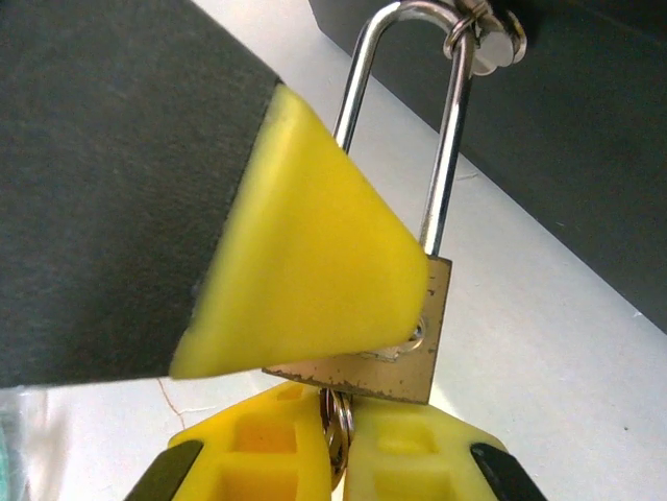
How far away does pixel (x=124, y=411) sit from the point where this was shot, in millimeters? about 154 millimeters
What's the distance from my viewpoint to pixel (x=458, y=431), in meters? about 0.067 meters
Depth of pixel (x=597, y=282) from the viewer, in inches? about 4.5 inches
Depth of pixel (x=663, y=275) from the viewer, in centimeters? about 9.0 centimeters
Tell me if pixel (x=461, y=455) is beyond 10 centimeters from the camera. nope
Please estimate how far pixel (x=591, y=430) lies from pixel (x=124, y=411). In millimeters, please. about 154 millimeters
